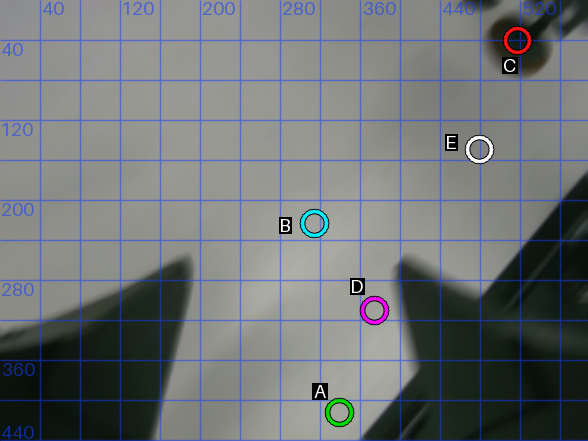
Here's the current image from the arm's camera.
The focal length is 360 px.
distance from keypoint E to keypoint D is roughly 25.2 cm
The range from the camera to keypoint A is 35.9 cm.
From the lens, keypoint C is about 49.8 cm away.
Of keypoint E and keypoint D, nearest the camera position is keypoint D.
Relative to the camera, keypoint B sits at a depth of 39.9 cm.
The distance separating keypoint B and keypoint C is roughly 39.9 cm.
